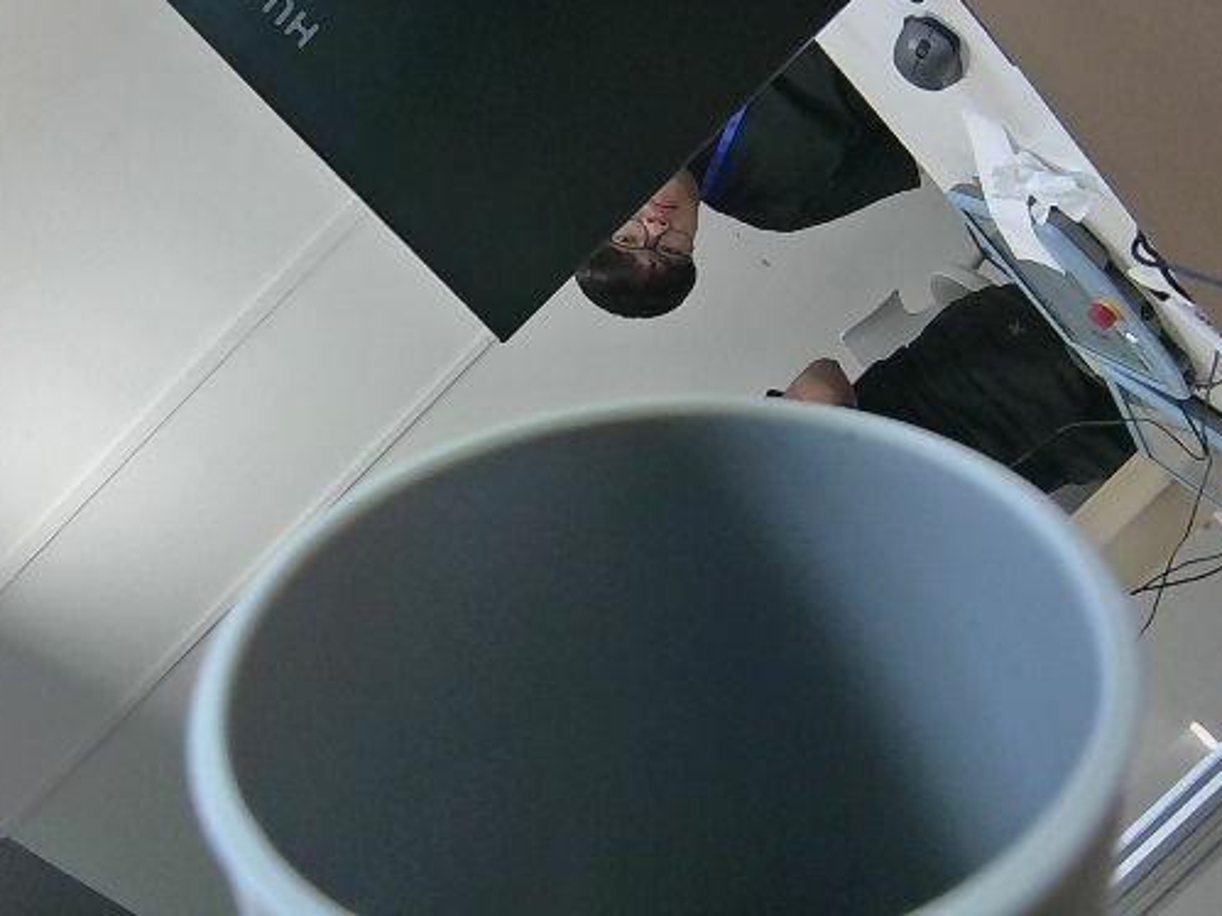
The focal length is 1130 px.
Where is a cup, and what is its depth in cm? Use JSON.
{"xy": [674, 657], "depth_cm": 13.8}
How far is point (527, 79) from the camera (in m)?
0.700
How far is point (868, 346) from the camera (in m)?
2.123
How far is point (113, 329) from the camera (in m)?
2.615
